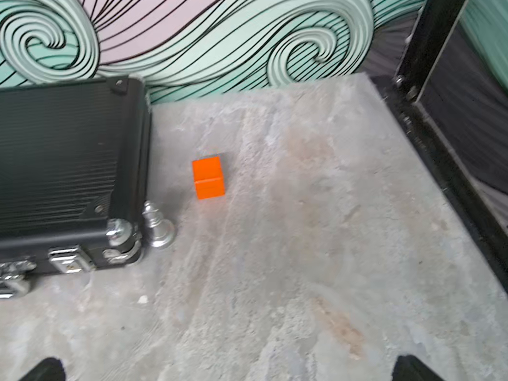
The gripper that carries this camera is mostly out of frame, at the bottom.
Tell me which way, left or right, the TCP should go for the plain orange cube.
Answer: left
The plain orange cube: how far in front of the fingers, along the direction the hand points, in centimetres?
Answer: 24.5
